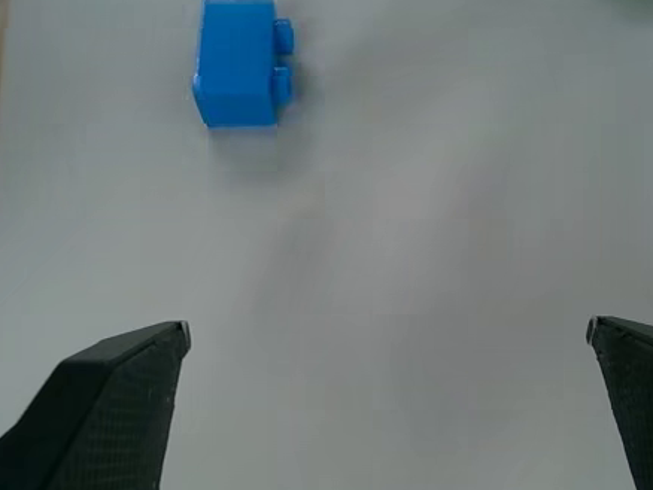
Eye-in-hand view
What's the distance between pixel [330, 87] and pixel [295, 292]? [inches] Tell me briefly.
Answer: Roughly 2.8 in in a straight line.
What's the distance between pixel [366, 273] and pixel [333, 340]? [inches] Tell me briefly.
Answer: Roughly 0.9 in in a straight line.
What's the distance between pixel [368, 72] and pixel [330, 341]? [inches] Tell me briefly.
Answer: Roughly 3.5 in in a straight line.
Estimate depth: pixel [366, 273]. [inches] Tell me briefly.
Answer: Depth: 6.5 in.
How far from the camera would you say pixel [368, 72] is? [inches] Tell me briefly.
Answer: Close to 7.6 in.
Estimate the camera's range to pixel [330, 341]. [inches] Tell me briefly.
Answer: About 6.2 in.
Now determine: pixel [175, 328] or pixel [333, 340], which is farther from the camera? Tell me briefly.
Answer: Pixel [333, 340], it's more distant.
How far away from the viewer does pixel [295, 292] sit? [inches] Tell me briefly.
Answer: 6.5 in or so.
